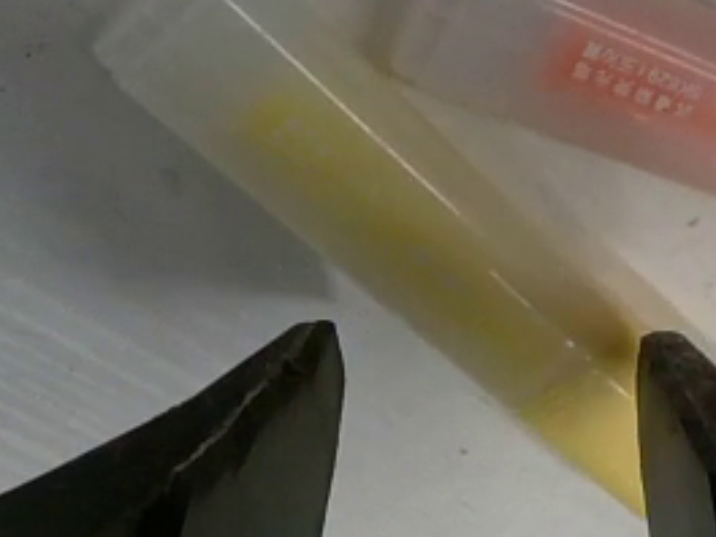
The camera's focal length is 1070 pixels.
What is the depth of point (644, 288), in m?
0.17
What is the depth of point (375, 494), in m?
0.18
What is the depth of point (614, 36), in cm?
13.1
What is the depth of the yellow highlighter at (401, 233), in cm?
15.4
